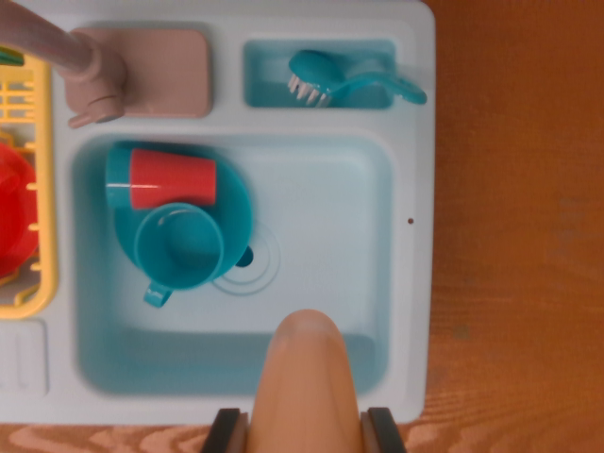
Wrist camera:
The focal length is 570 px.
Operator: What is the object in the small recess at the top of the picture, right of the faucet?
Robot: A teal toy brush
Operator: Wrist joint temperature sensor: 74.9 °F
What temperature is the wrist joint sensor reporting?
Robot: The wrist joint sensor reports 74.9 °F.
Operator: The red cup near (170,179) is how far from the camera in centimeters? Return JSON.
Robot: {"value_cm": 37.8}
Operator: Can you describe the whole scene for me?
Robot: A toy sink with a light blue basin sits on a brown wooden surface, seen from above. Some teal and red toy dishes are in the basin, with a faucet and a yellow rack to the left and a brush in a small tray at the top. Part of the gripper shows at the bottom edge.
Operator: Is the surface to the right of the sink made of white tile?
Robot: No, it looks like brown wood.
